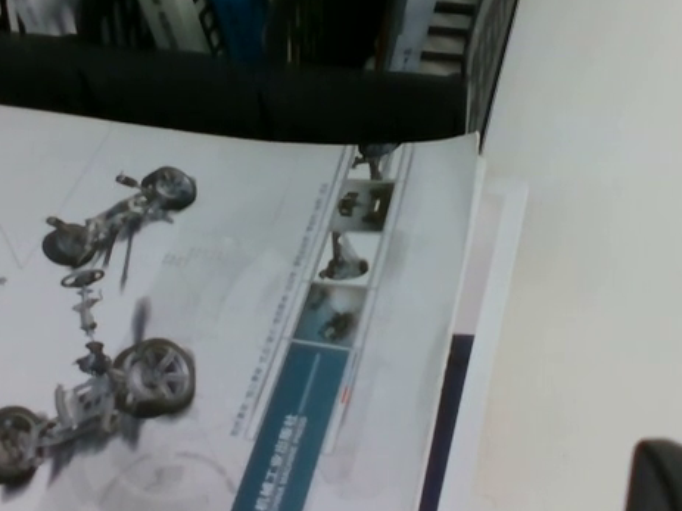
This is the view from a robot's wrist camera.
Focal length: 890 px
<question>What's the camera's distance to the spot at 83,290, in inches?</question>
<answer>12.7 in.</answer>
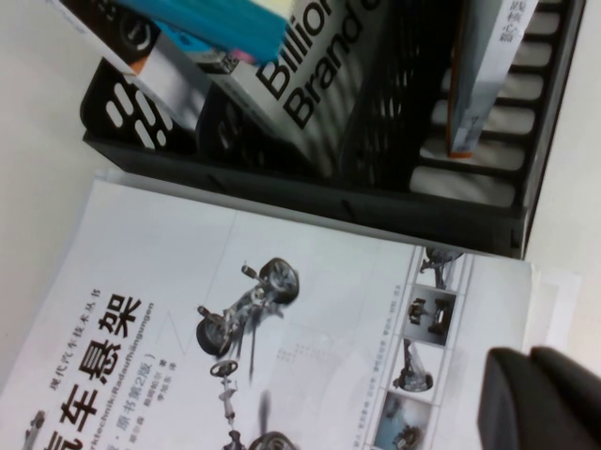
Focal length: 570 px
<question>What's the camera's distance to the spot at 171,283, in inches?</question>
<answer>12.6 in.</answer>
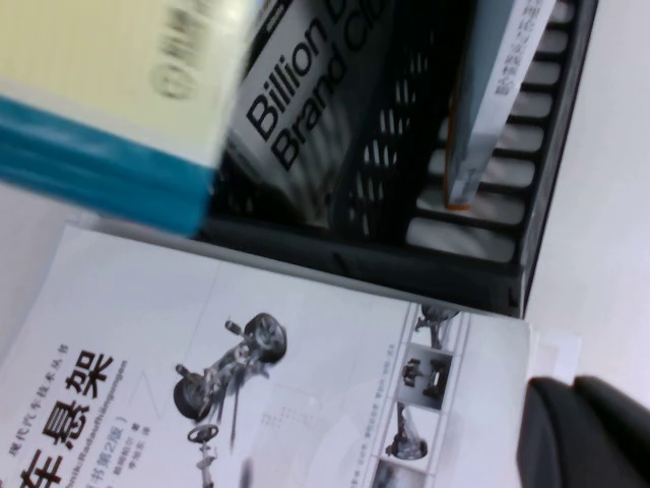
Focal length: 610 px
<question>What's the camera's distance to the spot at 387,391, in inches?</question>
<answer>10.8 in.</answer>
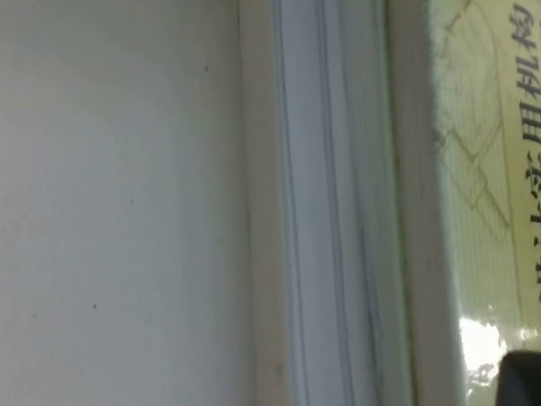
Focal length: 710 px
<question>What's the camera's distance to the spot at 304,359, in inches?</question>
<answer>9.4 in.</answer>
